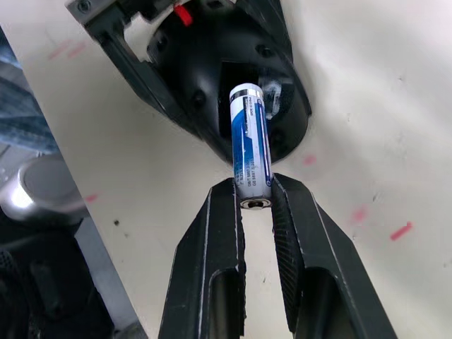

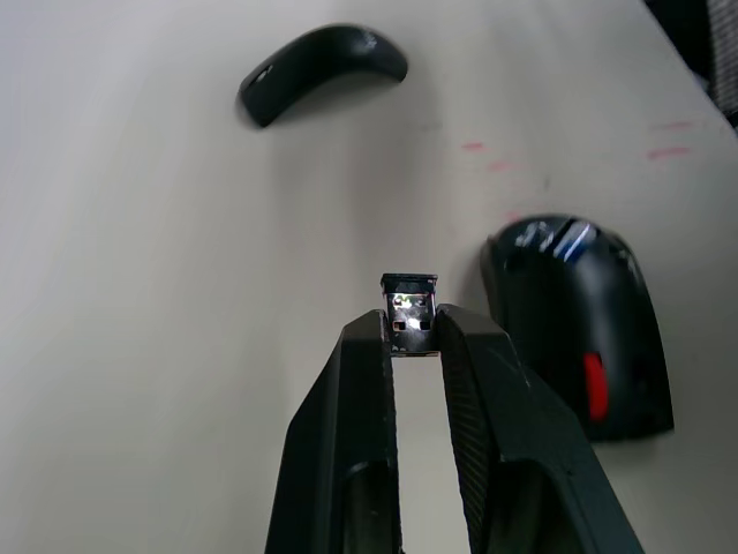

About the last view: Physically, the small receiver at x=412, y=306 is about 1.8 centimeters in length.
